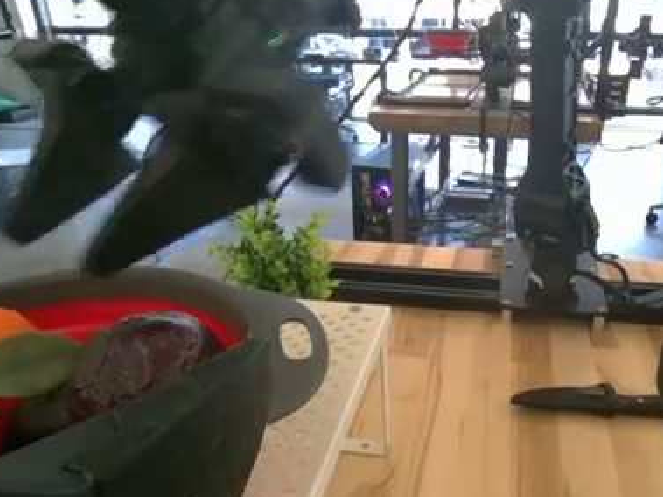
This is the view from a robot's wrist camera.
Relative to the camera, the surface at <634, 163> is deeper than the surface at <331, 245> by 282.4 cm.
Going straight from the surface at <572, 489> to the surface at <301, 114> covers 36.3 cm.
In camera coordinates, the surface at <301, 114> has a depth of 21.7 cm.
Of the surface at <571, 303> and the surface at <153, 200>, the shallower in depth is the surface at <153, 200>.
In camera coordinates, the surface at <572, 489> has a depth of 40.9 cm.
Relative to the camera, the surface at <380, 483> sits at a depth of 44.1 cm.
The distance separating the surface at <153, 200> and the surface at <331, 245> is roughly 64.3 cm.
